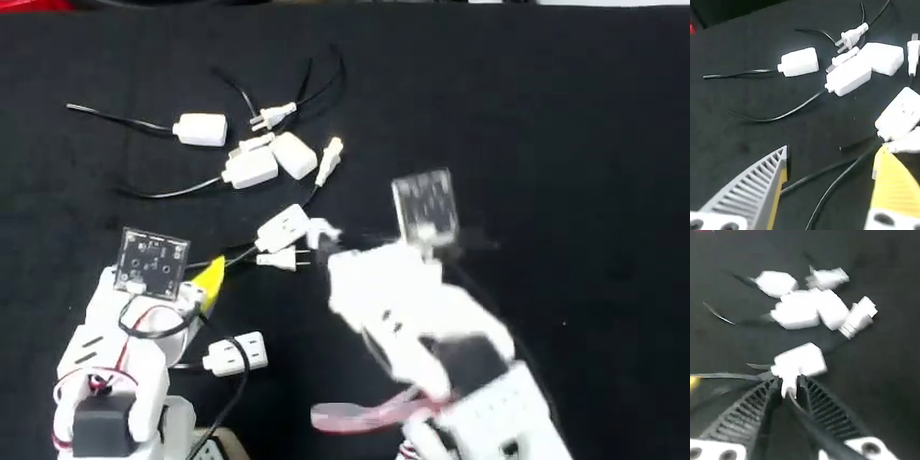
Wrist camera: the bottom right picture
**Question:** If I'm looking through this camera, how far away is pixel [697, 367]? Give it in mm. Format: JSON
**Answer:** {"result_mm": 299}

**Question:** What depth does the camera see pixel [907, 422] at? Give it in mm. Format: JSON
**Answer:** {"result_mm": 206}

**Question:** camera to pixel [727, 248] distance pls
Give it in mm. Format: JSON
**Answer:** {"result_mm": 415}

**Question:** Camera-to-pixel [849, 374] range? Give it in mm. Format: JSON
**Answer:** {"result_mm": 240}

